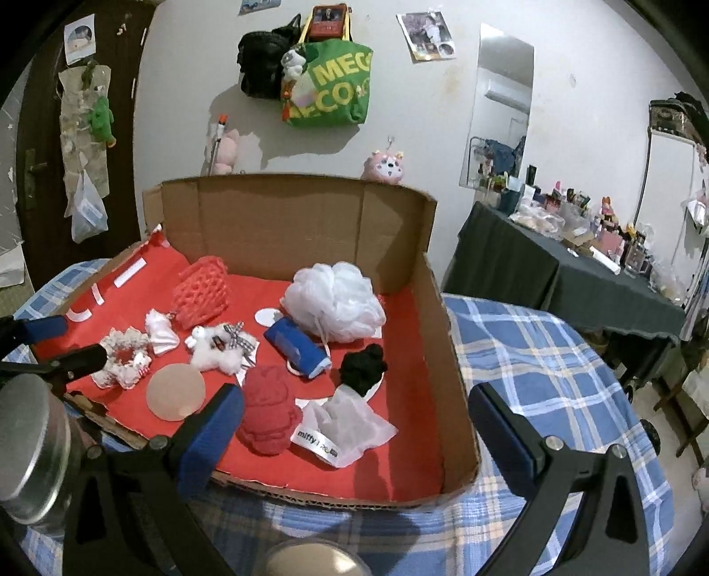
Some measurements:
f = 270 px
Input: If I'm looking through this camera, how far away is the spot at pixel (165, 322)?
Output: 217 millimetres
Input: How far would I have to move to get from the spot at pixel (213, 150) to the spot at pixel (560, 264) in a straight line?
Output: 1296 millimetres
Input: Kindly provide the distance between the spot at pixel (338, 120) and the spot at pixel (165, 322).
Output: 958 millimetres
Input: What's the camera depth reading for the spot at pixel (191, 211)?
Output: 291 millimetres
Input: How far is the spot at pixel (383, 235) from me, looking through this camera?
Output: 298 millimetres
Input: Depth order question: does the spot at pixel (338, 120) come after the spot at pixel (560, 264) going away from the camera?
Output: yes
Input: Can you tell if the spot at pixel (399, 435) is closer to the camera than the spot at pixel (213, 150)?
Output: yes
